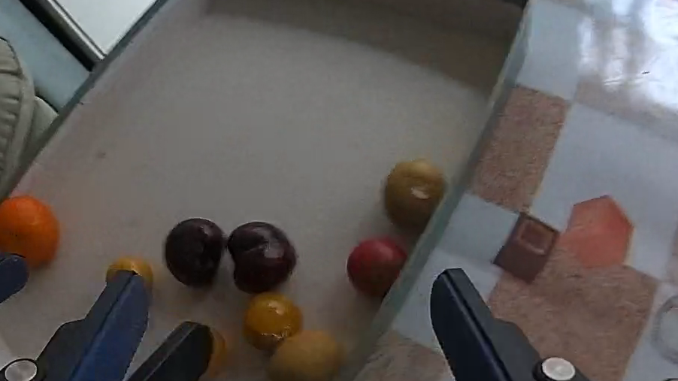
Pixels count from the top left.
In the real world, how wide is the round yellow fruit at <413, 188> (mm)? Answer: 22 mm
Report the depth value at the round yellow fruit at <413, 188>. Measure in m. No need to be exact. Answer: 0.17 m
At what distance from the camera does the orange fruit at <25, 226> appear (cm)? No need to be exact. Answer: 22 cm
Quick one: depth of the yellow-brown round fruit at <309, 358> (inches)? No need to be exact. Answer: 6 in
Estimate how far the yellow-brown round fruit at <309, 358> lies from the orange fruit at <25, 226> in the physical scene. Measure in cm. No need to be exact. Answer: 17 cm
